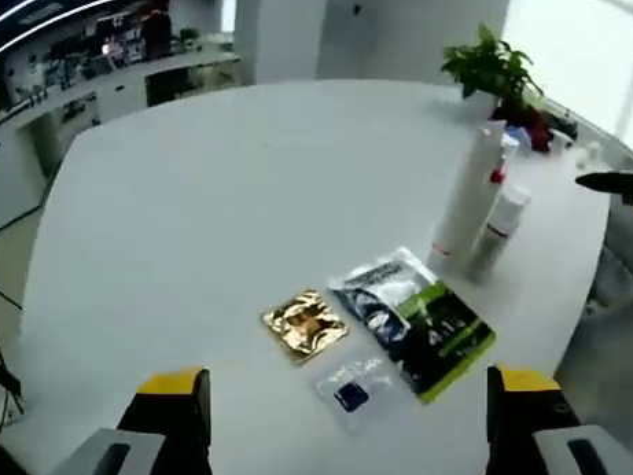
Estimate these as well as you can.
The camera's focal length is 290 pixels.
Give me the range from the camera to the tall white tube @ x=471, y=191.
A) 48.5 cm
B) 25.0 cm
B) 25.0 cm

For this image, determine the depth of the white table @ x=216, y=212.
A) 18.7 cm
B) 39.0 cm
B) 39.0 cm

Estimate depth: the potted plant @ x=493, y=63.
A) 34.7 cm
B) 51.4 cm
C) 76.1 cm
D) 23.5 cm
C) 76.1 cm

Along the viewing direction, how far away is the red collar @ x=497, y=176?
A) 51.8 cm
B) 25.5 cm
B) 25.5 cm

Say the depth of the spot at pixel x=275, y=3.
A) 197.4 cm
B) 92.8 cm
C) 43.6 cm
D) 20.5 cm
A) 197.4 cm

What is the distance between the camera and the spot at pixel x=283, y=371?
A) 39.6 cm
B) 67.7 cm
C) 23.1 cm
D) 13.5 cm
C) 23.1 cm

